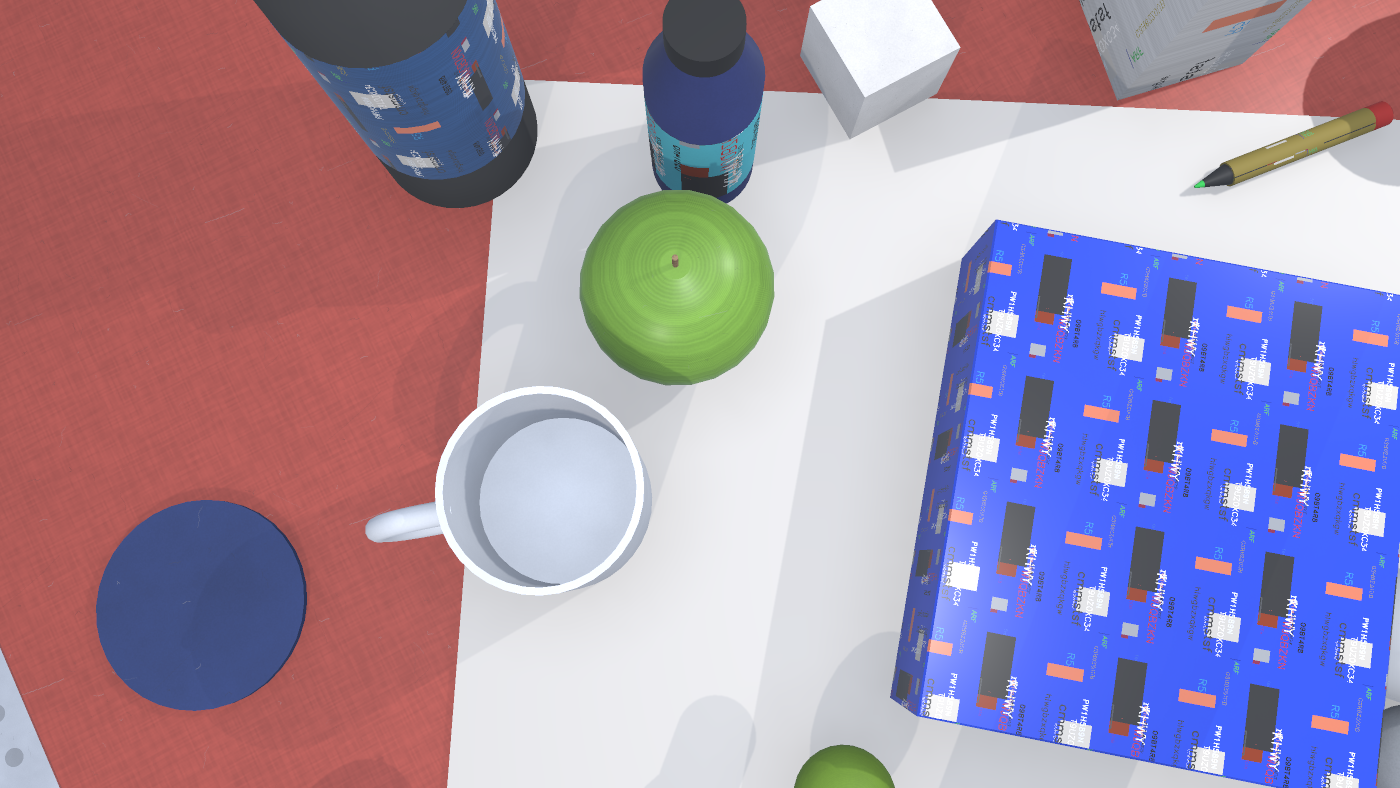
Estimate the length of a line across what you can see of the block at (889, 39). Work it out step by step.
Actual size ≈ 6.4 cm
Endpoints: (816, 83), (937, 11)
Size in the image = √((937 − 816)² + (83 − 11)²) = 141 px
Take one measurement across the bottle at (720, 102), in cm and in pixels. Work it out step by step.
Actual size ≈ 4.5 cm
Endpoints: (645, 102), (761, 102)
Size in the image = 761 − 645 = 116 px
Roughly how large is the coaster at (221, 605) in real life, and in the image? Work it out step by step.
Actual size ≈ 9.4 cm
Endpoints: (96, 605), (306, 605)
Size in the image = 306 − 96 = 210 px
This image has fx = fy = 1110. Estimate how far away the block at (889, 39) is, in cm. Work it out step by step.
Depth = focal length × actual size / size in the image = 1110 × 6.4 / 141 = 50.4 cm
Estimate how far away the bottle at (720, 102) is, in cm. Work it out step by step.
Depth = focal length × actual size / size in the image = 1110 × 4.5 / 116 = 43.1 cm
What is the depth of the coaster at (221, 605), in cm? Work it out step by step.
Depth = focal length × actual size / size in the image = 1110 × 9.4 / 210 = 49.7 cm
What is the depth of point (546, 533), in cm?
49.7
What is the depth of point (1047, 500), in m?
0.442
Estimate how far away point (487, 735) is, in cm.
48.8
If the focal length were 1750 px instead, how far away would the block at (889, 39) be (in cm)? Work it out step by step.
Depth = focal length × actual size / size in the image = 1750 × 6.4 / 141 = 79.4 cm
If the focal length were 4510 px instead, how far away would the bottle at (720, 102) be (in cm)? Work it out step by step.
Depth = focal length × actual size / size in the image = 4510 × 4.5 / 116 = 175.0 cm
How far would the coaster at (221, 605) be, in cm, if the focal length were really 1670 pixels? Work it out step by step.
Depth = focal length × actual size / size in the image = 1670 × 9.4 / 210 = 74.8 cm
